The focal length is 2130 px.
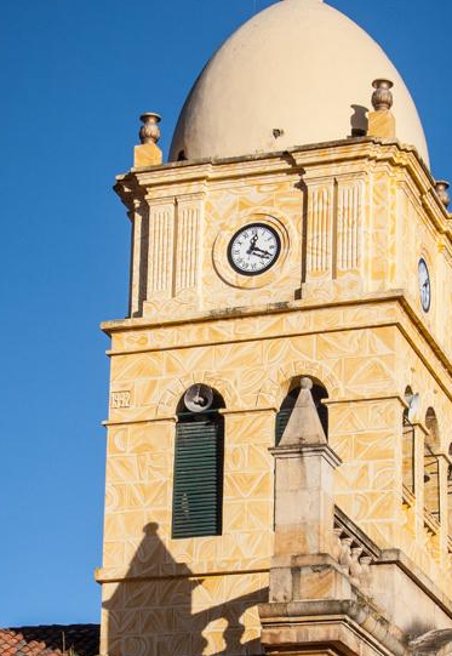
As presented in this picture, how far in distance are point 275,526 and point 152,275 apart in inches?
311

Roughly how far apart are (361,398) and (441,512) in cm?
281

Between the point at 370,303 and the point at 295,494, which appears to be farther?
the point at 370,303

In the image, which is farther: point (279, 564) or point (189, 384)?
point (189, 384)

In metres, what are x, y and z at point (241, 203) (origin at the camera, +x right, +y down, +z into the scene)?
(0.24, -1.89, 32.25)

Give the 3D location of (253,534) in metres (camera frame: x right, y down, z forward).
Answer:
(0.39, 2.90, 30.02)

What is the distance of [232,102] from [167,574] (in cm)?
766

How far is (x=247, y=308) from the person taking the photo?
31404 mm

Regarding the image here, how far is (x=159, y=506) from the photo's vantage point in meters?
30.8

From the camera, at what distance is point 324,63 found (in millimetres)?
33071

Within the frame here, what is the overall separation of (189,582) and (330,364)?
12.3ft

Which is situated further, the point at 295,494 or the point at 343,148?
the point at 343,148

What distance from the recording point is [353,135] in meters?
32.6

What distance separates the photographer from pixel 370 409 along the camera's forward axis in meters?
30.4

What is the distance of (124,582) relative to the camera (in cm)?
3049

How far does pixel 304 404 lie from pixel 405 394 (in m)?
5.52

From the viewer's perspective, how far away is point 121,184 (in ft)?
109

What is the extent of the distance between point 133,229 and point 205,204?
133cm

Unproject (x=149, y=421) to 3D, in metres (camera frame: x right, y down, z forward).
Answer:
(-1.12, 1.37, 31.39)

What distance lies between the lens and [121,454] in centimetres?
3135

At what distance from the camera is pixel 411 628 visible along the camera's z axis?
92.2 ft
